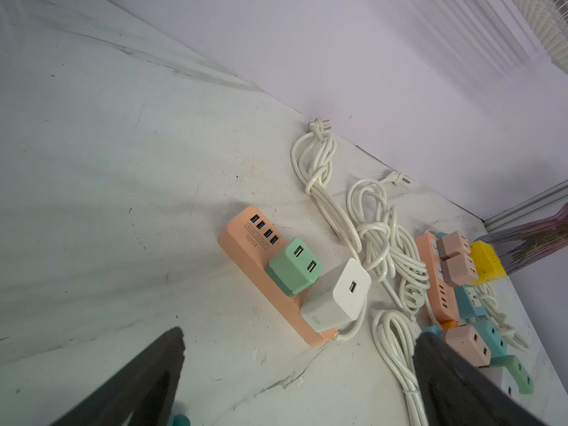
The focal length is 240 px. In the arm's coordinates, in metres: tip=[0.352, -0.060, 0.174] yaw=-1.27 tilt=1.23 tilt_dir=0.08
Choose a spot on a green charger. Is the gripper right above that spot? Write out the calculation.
Green charger: at (295, 267)
Going straight down, the gripper lands at: (203, 386)
Offset right in the picture: about 0.044 m
Offset up in the picture: about 0.080 m
Picture right, in the arm's axes = (cos(yaw), sin(yaw)) = (cos(-1.27), sin(-1.27)) = (0.296, -0.955)
Picture up, in the arm's axes = (-sin(yaw), cos(yaw)) = (0.955, 0.296)
Move = offset right * picture right + offset up * picture up = 0.044 * (0.296, -0.955) + 0.080 * (0.955, 0.296) = (0.089, -0.018) m
New position = tip + move = (0.352, -0.060) + (0.089, -0.018) = (0.441, -0.078) m
Length of the move = sqrt(0.089^2 + (-0.018)^2) = 0.091 m
Lined up (within 0.02 m)? 0.091 >= 0.02, so no
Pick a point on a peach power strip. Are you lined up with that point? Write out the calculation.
Peach power strip: at (250, 240)
Going straight down, the gripper lands at: (203, 386)
Offset right in the picture: about 0.010 m
Offset up in the picture: about 0.118 m
Picture right, in the arm's axes = (cos(yaw), sin(yaw)) = (cos(-1.27), sin(-1.27)) = (0.296, -0.955)
Picture up, in the arm's axes = (-sin(yaw), cos(yaw)) = (0.955, 0.296)
Move = offset right * picture right + offset up * picture up = 0.010 * (0.296, -0.955) + 0.118 * (0.955, 0.296) = (0.116, 0.025) m
New position = tip + move = (0.352, -0.060) + (0.116, 0.025) = (0.468, -0.035) m
Length of the move = sqrt(0.116^2 + 0.025^2) = 0.119 m
Lined up (within 0.02 m)? 0.119 >= 0.02, so no
